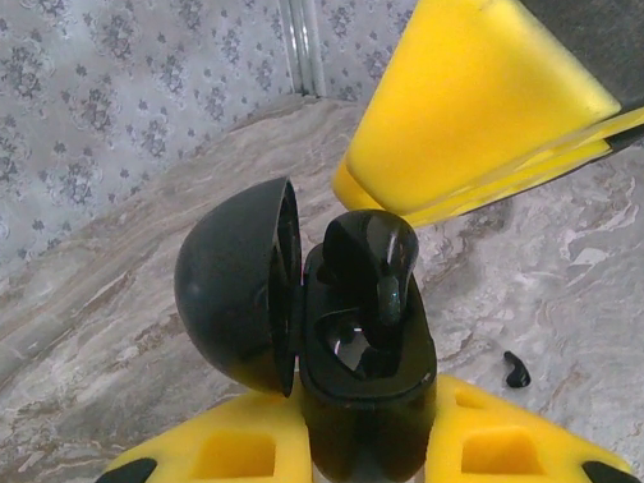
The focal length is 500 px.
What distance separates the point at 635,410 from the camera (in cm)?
31.6

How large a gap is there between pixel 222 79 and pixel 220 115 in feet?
0.169

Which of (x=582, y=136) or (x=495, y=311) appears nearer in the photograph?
(x=582, y=136)

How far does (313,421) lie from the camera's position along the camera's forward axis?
0.236 ft

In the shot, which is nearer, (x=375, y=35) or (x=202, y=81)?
(x=202, y=81)

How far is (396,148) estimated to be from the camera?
0.082m

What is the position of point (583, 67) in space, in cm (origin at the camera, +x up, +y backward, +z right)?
(2.5, -6.7, 3.7)

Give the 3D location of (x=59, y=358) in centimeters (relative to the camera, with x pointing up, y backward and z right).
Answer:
(-9.4, -42.4, -21.2)

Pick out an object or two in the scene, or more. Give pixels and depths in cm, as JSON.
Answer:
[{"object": "loose earbud", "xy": [515, 368], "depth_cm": 34.6}, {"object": "open charging case", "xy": [360, 394], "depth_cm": 6.7}, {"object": "half-in black earbud", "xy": [373, 253], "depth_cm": 7.6}]

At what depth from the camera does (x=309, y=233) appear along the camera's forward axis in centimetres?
51.4

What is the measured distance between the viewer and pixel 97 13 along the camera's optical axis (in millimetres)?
556

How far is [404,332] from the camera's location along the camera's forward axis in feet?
0.247

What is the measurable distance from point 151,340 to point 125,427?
7.9cm

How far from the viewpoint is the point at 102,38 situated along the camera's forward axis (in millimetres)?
567

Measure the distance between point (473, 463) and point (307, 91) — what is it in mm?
855

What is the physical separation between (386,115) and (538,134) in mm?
24

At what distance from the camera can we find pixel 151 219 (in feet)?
1.873

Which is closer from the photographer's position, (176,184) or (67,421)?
(67,421)
